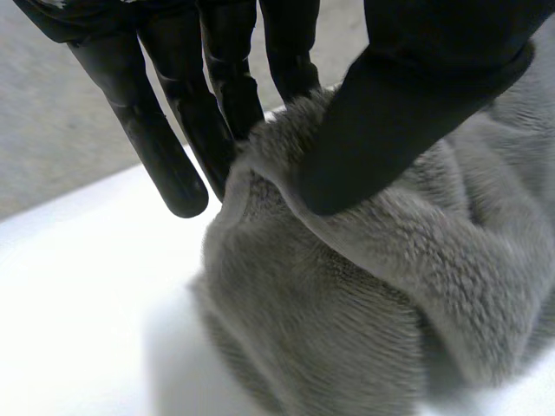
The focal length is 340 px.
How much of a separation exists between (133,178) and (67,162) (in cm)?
12.5

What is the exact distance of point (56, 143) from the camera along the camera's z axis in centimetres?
56.0

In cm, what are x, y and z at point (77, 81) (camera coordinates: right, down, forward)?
(-32.6, -21.0, 54.8)

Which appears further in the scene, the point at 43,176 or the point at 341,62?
the point at 341,62

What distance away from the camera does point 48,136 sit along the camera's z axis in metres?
0.552

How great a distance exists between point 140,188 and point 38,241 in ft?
0.486

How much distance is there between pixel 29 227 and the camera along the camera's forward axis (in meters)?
0.498

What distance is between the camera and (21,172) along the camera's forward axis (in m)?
0.549

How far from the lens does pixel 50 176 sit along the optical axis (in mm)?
571

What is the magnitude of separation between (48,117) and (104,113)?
83 mm

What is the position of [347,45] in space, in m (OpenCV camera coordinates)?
(0.157, -0.378, 0.772)

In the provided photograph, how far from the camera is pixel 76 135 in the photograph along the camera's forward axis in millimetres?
571

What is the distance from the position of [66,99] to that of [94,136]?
70mm

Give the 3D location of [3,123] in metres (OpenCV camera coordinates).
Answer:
(-0.423, -0.135, 0.520)

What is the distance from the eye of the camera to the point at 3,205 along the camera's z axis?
1.811ft

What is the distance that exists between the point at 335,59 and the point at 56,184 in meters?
0.618

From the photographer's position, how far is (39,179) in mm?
565

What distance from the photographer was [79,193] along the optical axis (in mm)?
572

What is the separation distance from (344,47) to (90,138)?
567mm

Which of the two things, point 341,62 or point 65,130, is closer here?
point 65,130
